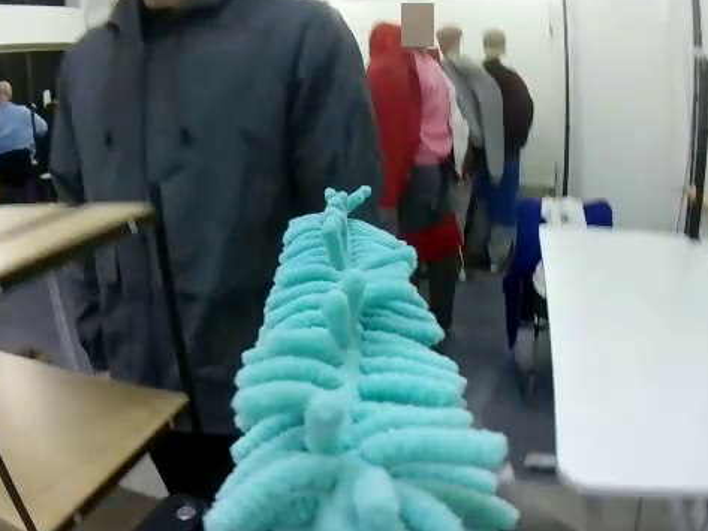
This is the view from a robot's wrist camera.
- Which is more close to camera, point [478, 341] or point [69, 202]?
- Point [69, 202]
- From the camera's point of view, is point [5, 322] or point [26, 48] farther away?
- Point [26, 48]
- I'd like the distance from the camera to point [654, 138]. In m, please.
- 3.07 m
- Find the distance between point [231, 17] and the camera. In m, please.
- 0.60 m
